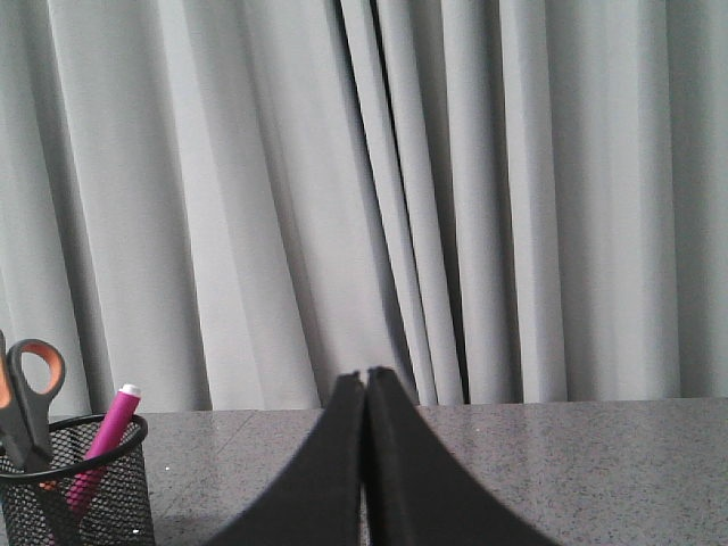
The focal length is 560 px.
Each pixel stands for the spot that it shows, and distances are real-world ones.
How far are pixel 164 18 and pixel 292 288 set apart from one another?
0.325m

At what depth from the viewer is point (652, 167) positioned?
0.559 metres

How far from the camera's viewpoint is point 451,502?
6.8 centimetres

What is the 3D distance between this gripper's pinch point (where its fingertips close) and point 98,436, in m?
0.308

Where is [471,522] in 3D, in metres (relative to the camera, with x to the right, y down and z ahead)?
(0.012, 0.030, 0.063)

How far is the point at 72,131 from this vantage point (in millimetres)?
634

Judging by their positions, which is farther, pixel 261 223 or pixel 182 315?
pixel 182 315

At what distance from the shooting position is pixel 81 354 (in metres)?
0.697

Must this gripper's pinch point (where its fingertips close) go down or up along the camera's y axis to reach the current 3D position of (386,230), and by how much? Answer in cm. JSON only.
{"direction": "up", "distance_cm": 6.6}

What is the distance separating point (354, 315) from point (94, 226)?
1.036 feet

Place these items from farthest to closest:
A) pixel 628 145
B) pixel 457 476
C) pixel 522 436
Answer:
pixel 628 145
pixel 522 436
pixel 457 476

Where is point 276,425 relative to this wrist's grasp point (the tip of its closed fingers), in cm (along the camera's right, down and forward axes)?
(-9.8, 14.4, 48.0)

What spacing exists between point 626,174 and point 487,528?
0.580 meters

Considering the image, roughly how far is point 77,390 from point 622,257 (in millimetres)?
656

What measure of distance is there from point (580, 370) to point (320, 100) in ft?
1.385

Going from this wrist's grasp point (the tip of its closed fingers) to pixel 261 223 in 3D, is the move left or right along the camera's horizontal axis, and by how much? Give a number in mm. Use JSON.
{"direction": "left", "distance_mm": 121}

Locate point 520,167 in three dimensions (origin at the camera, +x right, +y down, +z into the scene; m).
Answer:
(0.159, -0.098, 0.583)

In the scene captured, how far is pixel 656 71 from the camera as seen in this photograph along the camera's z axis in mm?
541

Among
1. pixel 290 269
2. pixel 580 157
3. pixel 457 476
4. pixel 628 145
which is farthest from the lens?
pixel 290 269

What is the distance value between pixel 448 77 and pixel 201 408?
1.590 ft

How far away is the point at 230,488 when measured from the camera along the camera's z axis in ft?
1.551

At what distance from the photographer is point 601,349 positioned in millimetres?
626

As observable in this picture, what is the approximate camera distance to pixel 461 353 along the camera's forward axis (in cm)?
64.2

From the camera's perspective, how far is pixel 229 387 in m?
0.661

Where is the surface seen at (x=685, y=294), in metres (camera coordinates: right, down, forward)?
(0.342, 0.035, 0.607)

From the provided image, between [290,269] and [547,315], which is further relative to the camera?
[290,269]

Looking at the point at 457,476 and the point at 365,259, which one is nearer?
the point at 457,476
